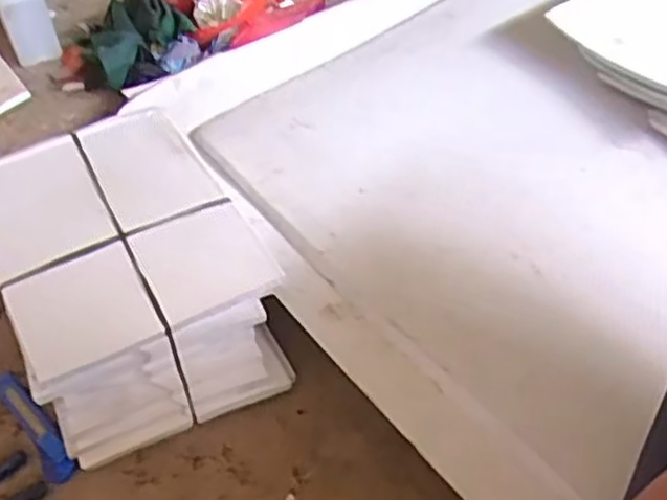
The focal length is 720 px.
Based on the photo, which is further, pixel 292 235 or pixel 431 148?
pixel 431 148

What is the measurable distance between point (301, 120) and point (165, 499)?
1.401ft

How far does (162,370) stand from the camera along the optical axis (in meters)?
0.624

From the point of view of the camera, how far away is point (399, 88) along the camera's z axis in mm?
835

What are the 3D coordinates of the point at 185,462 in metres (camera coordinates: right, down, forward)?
(-0.131, 0.190, 0.639)

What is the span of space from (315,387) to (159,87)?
436 millimetres

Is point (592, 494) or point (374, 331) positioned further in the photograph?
point (374, 331)

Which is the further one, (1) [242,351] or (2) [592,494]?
(1) [242,351]

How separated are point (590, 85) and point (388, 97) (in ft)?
0.743

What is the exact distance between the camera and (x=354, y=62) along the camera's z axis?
89.2 centimetres

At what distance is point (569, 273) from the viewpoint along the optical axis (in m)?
0.705

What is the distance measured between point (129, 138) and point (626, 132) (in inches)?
20.90

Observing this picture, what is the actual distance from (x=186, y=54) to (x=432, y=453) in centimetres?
59.6

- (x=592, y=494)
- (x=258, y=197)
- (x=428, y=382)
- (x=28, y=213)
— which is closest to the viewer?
(x=592, y=494)

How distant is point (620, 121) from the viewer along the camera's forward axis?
0.814m

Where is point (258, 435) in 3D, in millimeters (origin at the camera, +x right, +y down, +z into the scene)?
(-69, 170, 658)

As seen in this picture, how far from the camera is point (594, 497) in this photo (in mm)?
563

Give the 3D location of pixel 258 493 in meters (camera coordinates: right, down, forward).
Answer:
(-0.066, 0.212, 0.627)

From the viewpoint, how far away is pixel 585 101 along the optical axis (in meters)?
0.828

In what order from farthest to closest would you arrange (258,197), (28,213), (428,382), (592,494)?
(258,197) > (28,213) > (428,382) > (592,494)

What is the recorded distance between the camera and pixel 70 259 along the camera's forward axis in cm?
61.9

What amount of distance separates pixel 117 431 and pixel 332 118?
40.9cm

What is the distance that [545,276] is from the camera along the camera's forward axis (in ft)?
2.291
